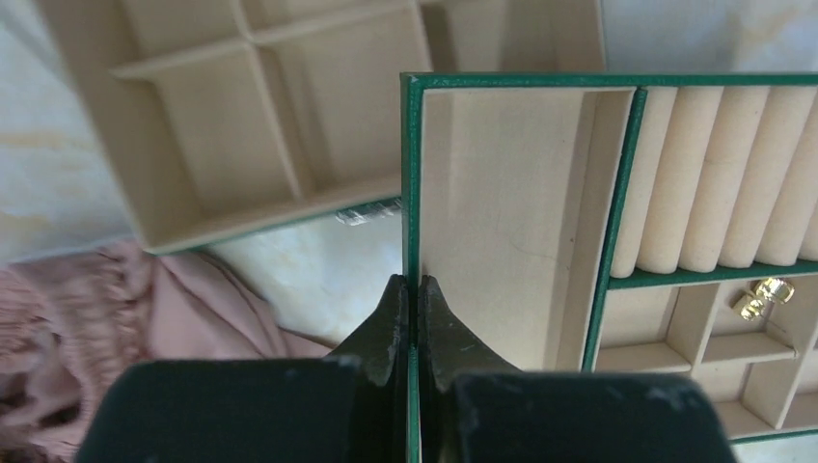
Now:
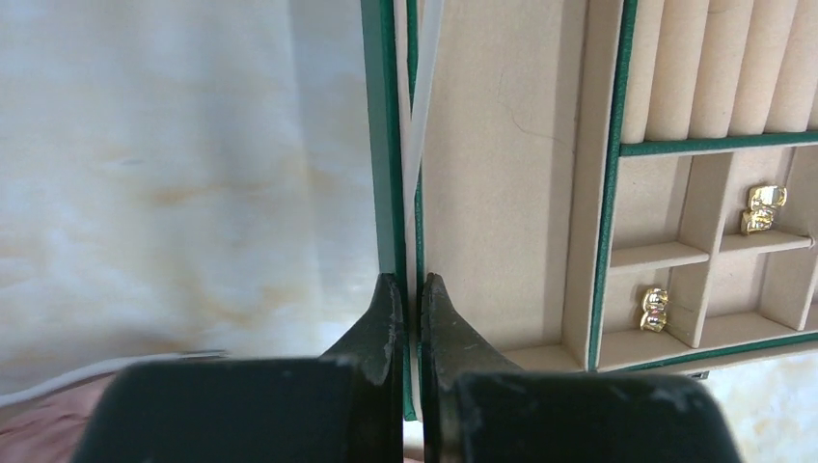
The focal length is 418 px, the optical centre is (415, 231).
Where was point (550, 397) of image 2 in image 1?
on the gripper
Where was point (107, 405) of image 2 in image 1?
on the gripper
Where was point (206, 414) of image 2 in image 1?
on the gripper
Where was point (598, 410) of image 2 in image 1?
on the gripper
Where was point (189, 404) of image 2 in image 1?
on the gripper
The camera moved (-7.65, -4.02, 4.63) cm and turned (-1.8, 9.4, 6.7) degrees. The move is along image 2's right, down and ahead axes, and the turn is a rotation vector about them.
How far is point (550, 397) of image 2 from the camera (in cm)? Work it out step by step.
In image 1: it moves with the camera, so can't triangulate
Depth by eye ~ 3.2 cm
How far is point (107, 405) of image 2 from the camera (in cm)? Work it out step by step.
In image 1: it moves with the camera, so can't triangulate
Depth by eye ~ 3.2 cm
